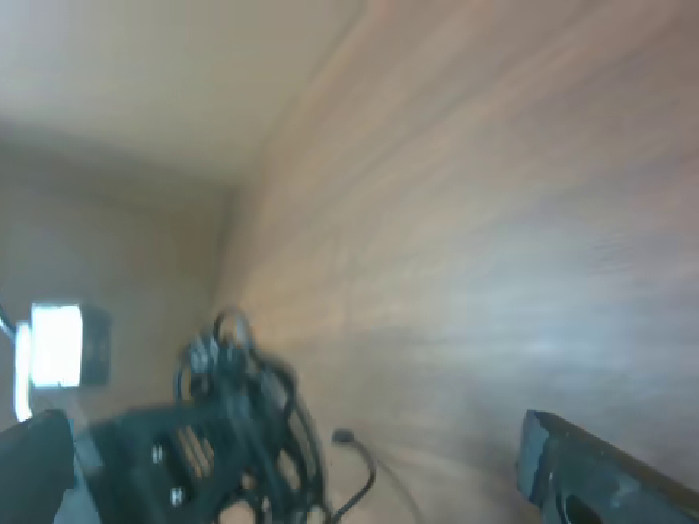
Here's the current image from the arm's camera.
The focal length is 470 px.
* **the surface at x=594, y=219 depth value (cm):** 22
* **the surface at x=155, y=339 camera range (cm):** 94
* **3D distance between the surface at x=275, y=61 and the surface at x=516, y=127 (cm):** 50
